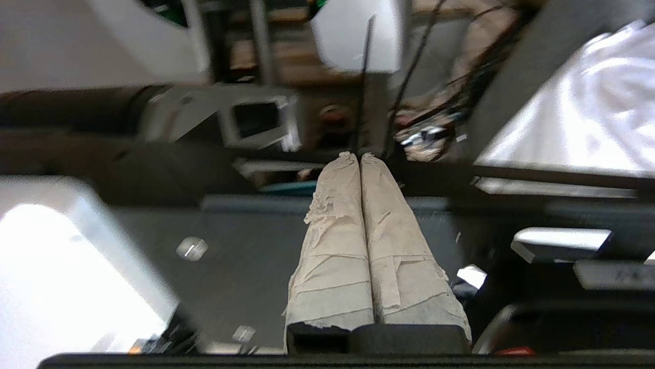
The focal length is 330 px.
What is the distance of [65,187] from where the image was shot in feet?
0.50

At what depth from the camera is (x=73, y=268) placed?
170 mm

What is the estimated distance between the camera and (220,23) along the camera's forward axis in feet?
1.90

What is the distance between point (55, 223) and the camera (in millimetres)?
154

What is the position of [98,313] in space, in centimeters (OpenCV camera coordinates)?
(-13.2, 7.4, 19.1)

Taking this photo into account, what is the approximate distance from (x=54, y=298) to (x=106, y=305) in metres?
0.03

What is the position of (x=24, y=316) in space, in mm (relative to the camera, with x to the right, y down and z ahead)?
(-142, 62, 156)

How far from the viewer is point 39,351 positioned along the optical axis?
16.6cm

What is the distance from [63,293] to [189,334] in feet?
0.30

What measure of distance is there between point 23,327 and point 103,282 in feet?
0.12

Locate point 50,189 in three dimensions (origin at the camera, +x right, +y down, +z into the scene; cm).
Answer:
(-12.5, 0.2, 15.0)

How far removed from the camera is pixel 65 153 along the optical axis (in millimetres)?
166

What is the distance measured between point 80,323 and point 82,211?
7.3 centimetres

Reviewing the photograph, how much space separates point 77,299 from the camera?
17.8cm

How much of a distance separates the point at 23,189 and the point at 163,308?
0.11m

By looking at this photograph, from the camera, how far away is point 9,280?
0.483 feet

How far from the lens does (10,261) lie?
0.15 m
